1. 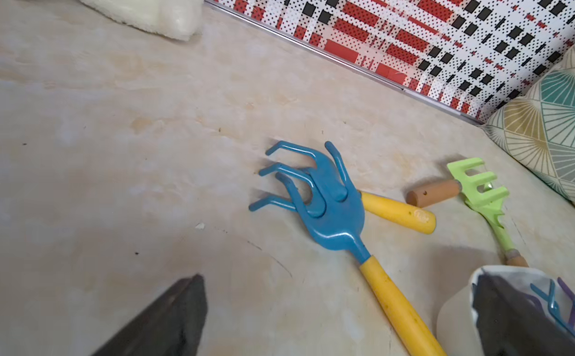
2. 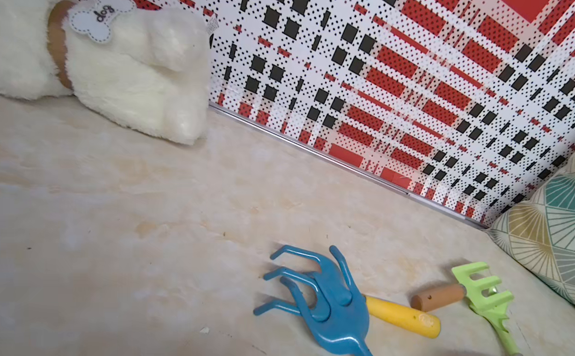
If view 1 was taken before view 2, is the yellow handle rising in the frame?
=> no
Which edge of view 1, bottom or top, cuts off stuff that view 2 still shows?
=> top
